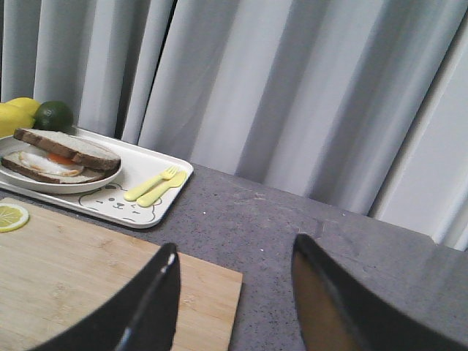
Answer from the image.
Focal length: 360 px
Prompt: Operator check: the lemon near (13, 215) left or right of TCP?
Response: Left

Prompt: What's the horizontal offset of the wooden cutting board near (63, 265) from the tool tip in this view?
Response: Left 18.6cm

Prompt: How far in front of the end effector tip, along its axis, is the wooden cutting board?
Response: 23.2cm

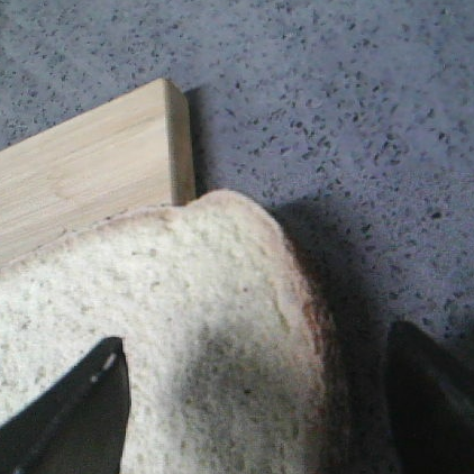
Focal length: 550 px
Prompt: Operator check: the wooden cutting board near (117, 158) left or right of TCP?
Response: Left

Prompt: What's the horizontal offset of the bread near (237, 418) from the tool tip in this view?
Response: Left 0.6cm

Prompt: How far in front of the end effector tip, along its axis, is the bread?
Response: 0.6cm

